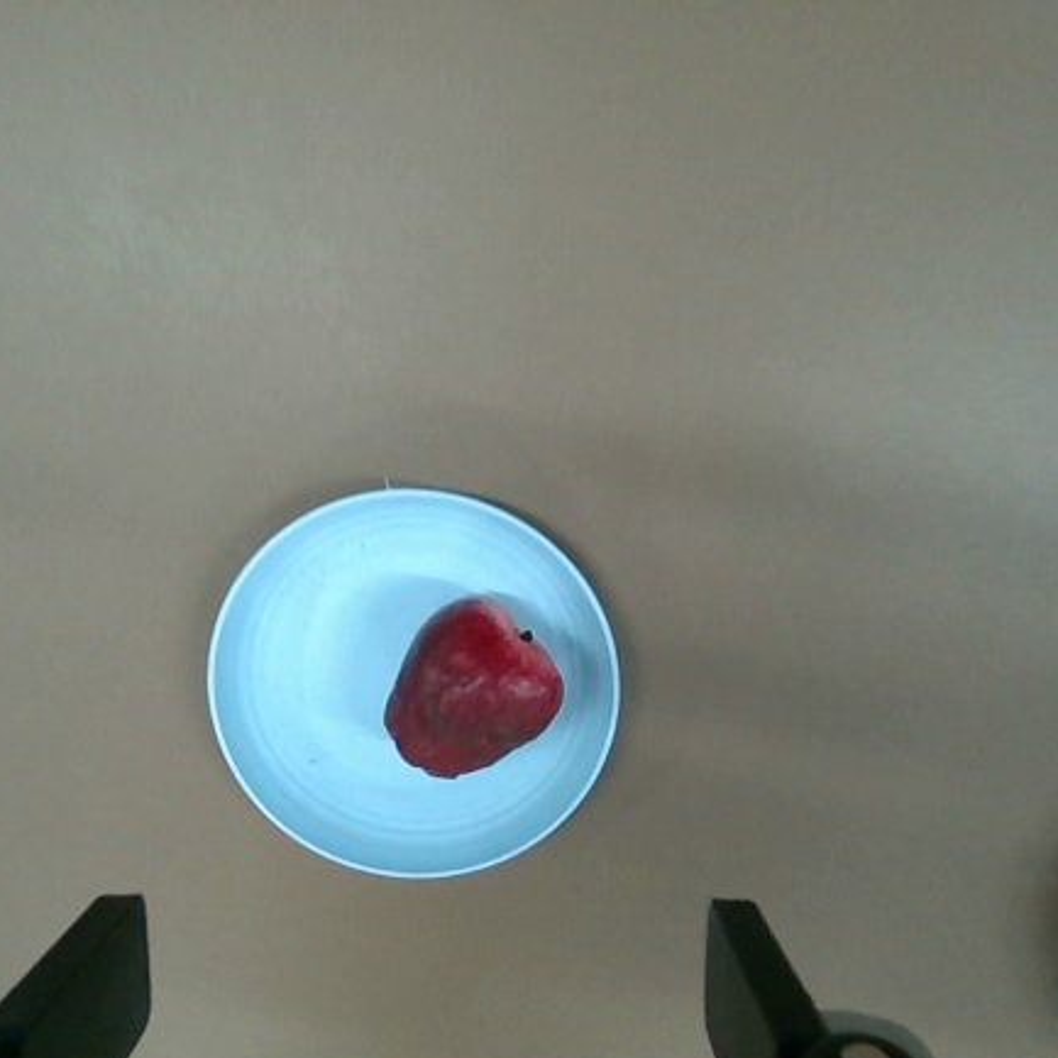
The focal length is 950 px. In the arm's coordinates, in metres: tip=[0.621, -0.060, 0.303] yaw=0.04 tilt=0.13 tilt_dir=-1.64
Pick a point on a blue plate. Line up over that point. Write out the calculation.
Blue plate: pixel (296, 707)
Where the gripper would land: (470, 614)
Error right in the image ≈ -0.092 m
Error up in the image ≈ -0.061 m
Image right, in the arm's axes = (cos(yaw), sin(yaw)) = (cos(0.04), sin(0.04)) = (0.999, 0.040)
Image up, in the arm's axes = (-sin(yaw), cos(yaw)) = (-0.040, 0.999)
Move = error right · image right + error up · image up = -0.092 · (0.999, 0.040) + (-0.061) · (-0.040, 0.999) = (-0.089, -0.065) m
Target = tip + move = (0.621, -0.060) + (-0.089, -0.065) = (0.532, -0.125) m
Length of the move = √((-0.089)² + (-0.065)²) = 0.110 m
Lined up already (within 0.02 m)? 0.110 ≥ 0.02, so no
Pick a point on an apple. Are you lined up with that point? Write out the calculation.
Apple: pixel (475, 687)
Where the gripper would land: (470, 614)
Error right in the image ≈ 0.002 m
Error up in the image ≈ -0.023 m
Image right, in the arm's axes = (cos(yaw), sin(yaw)) = (cos(0.04), sin(0.04)) = (0.999, 0.040)
Image up, in the arm's axes = (-sin(yaw), cos(yaw)) = (-0.040, 0.999)
Move = error right · image right + error up · image up = 0.002 · (0.999, 0.040) + (-0.023) · (-0.040, 0.999) = (0.003, -0.023) m
Target = tip + move = (0.621, -0.060) + (0.003, -0.023) = (0.624, -0.083) m
Length of the move = √(0.003² + (-0.023)²) = 0.023 m
Lined up (within 0.02 m)? 0.023 ≥ 0.02, so no
